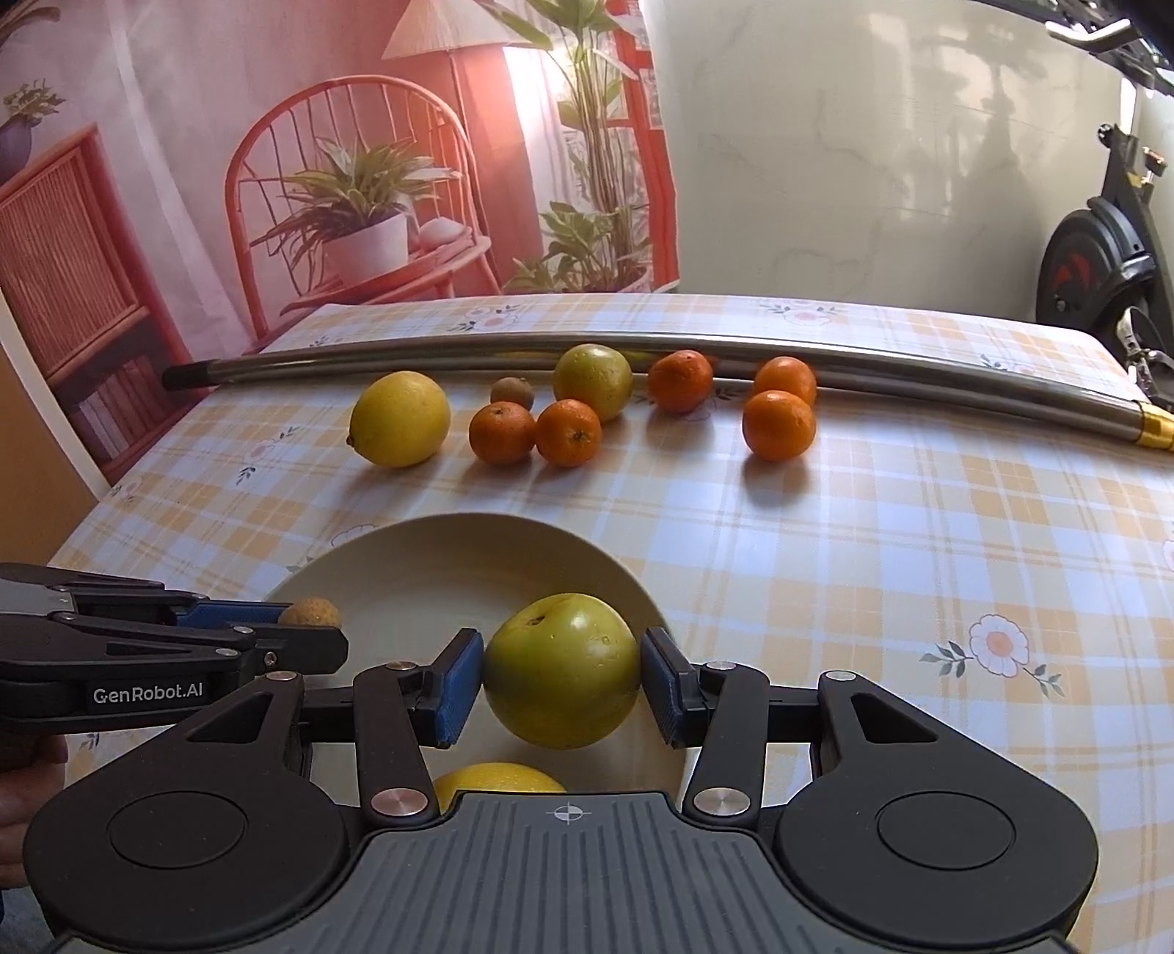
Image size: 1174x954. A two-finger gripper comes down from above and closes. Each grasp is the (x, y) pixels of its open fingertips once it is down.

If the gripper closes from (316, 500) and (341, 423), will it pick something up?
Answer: No

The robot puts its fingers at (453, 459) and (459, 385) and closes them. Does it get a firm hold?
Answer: No

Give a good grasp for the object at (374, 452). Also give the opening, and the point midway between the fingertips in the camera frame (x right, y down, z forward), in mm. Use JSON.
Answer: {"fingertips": [[338, 453], [469, 400]], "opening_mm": 87, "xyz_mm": [-96, -53, 319]}

